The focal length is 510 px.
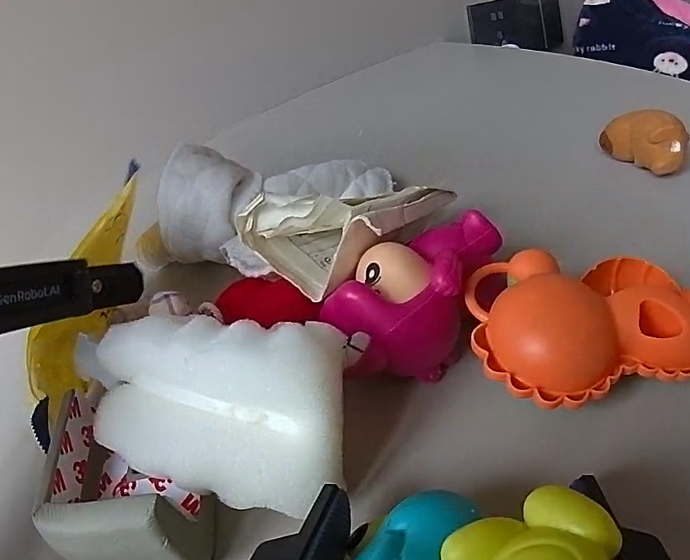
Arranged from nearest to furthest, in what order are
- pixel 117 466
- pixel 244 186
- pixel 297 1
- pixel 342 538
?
pixel 342 538, pixel 117 466, pixel 244 186, pixel 297 1

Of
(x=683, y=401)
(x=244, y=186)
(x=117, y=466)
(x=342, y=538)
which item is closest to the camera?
(x=342, y=538)

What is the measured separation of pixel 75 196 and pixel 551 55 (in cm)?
45.0

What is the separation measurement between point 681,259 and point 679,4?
600 mm

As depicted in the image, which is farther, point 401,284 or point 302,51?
point 302,51

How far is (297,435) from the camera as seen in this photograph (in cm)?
12.2

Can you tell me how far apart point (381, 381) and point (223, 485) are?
0.205ft

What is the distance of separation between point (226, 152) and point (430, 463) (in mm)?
339

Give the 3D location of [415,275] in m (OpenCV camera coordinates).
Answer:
(0.020, -0.001, 0.146)

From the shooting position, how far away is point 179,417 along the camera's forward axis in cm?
13.6

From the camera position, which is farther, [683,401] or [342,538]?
[683,401]

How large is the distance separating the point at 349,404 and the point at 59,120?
0.380 meters

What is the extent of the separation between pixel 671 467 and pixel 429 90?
35.3 cm

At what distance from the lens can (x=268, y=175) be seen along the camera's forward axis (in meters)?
0.333

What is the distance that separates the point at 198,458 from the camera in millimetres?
131

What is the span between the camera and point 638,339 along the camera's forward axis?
0.120m

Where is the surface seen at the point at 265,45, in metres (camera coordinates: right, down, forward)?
(-0.086, -0.228, 0.451)

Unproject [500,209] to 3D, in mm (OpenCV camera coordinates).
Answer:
(70, -34, 225)

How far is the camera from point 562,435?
0.417 ft

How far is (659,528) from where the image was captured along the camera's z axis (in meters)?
0.096

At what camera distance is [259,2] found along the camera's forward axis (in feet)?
1.402

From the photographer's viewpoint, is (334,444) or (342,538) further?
(334,444)

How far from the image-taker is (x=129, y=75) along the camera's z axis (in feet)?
1.294
